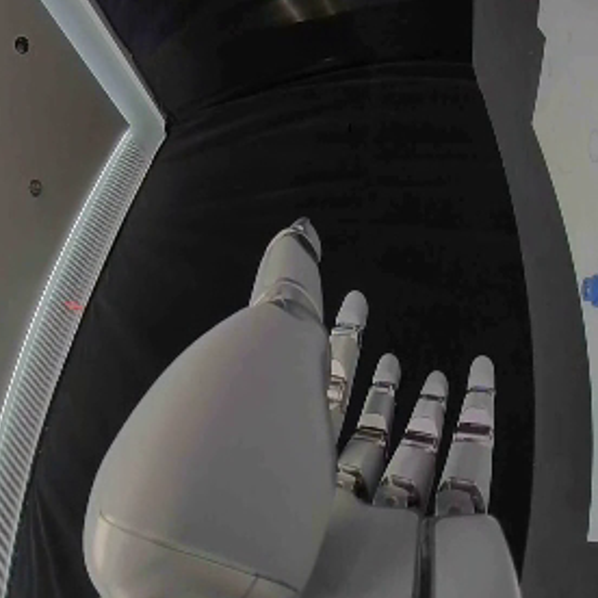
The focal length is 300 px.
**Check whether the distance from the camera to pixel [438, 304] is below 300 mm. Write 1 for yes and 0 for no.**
0

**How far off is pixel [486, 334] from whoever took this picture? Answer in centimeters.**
52.6 cm

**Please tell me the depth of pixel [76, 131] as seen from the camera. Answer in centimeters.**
103.9 cm

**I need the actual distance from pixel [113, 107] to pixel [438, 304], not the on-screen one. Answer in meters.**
1.579 m

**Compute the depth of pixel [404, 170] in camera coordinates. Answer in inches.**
29.3 in

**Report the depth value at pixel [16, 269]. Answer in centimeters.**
87.4 cm

